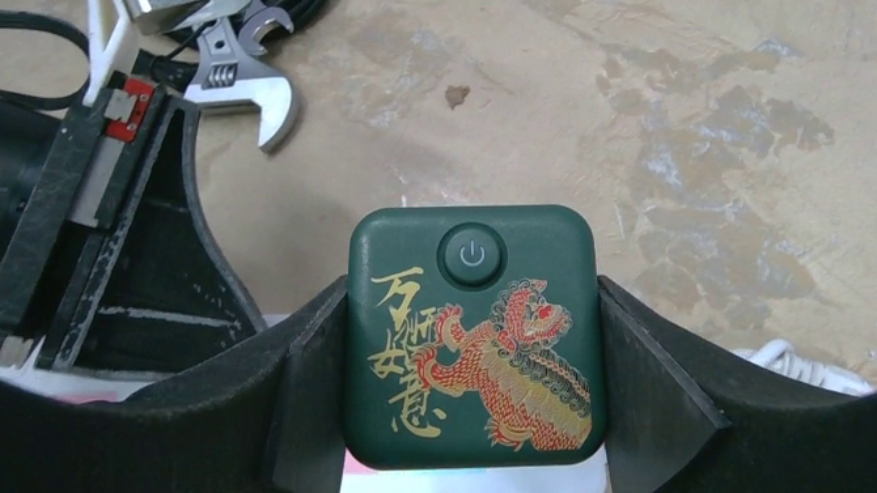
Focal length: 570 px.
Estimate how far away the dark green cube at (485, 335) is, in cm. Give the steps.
Physical size ~ 5.4 cm
Opposite edges: (346, 339), (600, 333)
Size in pixels = sqrt((600 - 346)**2 + (339 - 333)**2) = 254 px
Distance = focal length * physical size / size in pixels = 570 * 5.4 / 254 = 12.1 cm
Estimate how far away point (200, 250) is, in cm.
20.7
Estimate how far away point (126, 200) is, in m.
0.18
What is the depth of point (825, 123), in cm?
29.6
